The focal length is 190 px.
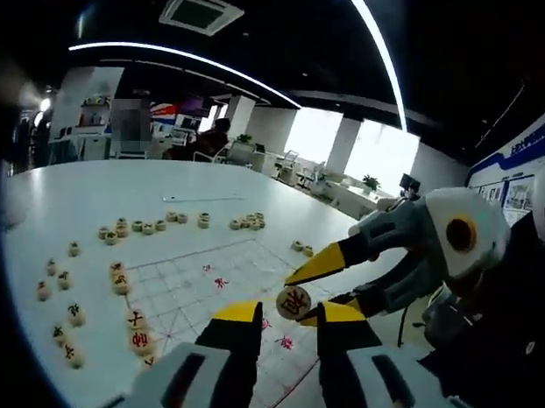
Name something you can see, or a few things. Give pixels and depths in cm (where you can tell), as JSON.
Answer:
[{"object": "white table", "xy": [95, 189]}, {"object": "chessboard", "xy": [208, 281], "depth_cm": 23.8}]

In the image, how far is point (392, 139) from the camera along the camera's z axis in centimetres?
364.3

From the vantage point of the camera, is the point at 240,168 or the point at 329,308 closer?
the point at 329,308

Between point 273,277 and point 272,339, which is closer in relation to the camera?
point 272,339

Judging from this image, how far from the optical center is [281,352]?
15.8 cm

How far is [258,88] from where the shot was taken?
4829 mm

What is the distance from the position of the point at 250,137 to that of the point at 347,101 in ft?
8.528

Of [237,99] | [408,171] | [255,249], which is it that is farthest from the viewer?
[237,99]

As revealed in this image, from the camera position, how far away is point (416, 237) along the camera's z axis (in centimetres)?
12.6

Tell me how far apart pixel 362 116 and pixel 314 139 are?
1568 millimetres

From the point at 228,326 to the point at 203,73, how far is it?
18.484ft

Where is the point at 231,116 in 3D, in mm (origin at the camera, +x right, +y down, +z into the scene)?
(-1412, -3010, 5691)

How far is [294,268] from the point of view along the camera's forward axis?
0.329 meters

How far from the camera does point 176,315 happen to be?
164 millimetres

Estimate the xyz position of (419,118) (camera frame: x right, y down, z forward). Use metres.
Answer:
(2.796, -1.765, 2.465)

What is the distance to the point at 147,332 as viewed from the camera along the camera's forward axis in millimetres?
122

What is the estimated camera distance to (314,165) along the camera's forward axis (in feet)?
16.189

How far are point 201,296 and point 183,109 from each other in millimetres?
3262
